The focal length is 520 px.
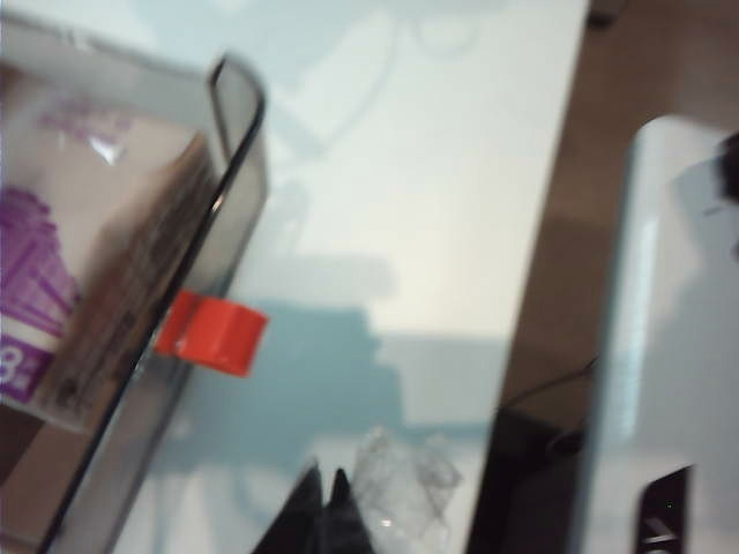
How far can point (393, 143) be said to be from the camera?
0.363m

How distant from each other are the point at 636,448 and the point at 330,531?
27.0cm

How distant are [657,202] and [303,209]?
24.4cm

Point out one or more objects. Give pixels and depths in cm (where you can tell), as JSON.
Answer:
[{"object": "handle", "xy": [213, 331], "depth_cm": 12.4}, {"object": "pack", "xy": [81, 266]}]

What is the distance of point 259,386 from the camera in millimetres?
281

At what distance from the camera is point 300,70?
1.254 feet

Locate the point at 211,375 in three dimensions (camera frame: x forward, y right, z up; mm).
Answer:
(280, -89, -52)

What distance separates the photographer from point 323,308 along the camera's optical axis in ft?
0.997

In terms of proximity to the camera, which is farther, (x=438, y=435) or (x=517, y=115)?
(x=517, y=115)

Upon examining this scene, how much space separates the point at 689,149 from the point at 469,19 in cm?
19.8

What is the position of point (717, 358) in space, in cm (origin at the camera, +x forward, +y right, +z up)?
(32.5, 20.9, -4.9)

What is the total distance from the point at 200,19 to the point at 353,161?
168mm

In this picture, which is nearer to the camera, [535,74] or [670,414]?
[670,414]

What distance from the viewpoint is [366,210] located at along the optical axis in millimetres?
337

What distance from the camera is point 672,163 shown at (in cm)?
38.2

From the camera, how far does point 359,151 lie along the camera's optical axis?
357 mm

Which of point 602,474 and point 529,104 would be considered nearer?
point 602,474

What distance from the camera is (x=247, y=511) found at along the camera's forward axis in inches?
10.02
